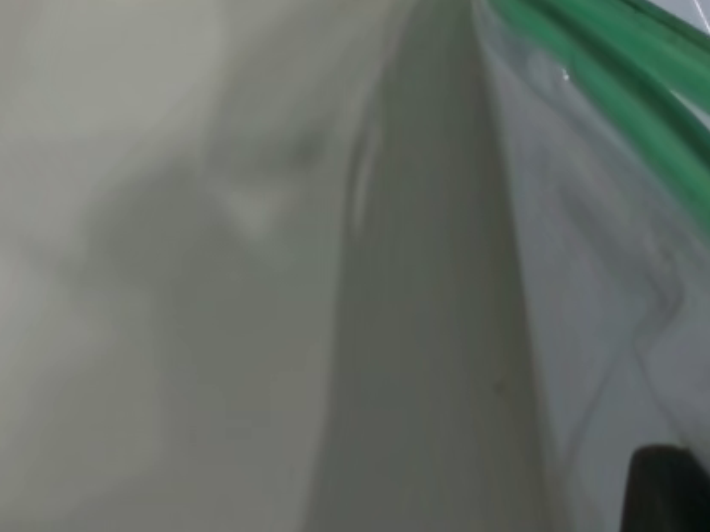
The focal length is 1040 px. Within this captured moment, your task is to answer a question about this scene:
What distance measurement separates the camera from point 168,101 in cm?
24.8

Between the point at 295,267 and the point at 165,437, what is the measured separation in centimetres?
5.2

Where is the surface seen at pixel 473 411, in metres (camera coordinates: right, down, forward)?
(0.026, 0.032, 0.232)

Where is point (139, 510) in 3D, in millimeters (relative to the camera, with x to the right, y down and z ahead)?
(-40, 46, 194)

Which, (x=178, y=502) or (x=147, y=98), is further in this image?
(x=147, y=98)

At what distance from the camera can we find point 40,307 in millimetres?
211

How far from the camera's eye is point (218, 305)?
0.737ft

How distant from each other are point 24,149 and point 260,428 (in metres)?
0.081

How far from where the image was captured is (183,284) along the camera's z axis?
224 mm

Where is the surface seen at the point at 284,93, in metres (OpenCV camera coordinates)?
(-0.017, -0.043, 0.261)

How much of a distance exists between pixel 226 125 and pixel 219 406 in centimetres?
7.3

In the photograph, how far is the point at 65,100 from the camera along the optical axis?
23.9 centimetres

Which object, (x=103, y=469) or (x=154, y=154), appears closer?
(x=103, y=469)

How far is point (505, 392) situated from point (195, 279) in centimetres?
7.4

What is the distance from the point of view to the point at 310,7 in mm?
278

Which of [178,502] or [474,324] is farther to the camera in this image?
[474,324]

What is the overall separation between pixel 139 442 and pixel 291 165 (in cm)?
8.0

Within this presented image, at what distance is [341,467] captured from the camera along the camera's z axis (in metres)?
0.214

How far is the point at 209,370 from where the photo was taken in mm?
215

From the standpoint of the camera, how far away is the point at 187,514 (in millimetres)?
197
